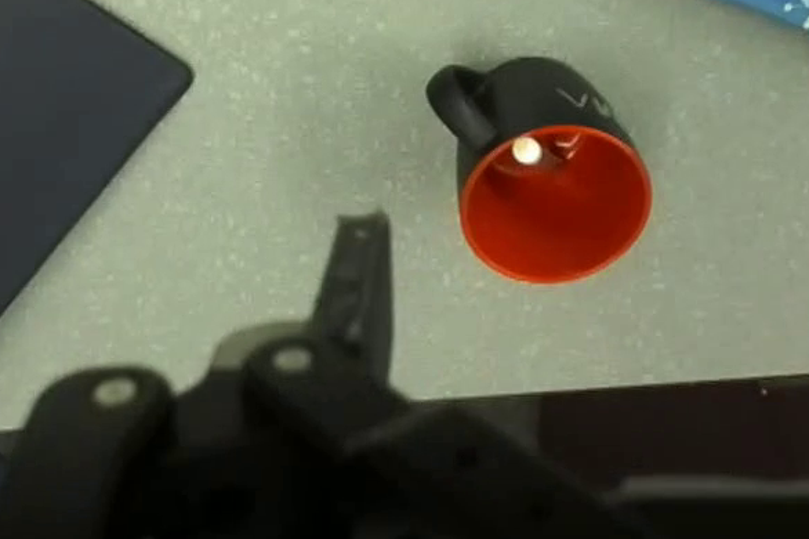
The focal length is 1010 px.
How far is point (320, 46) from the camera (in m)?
0.503
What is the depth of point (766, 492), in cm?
9.7
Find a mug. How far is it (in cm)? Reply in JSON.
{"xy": [568, 172], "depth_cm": 52.7}
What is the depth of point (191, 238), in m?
0.556
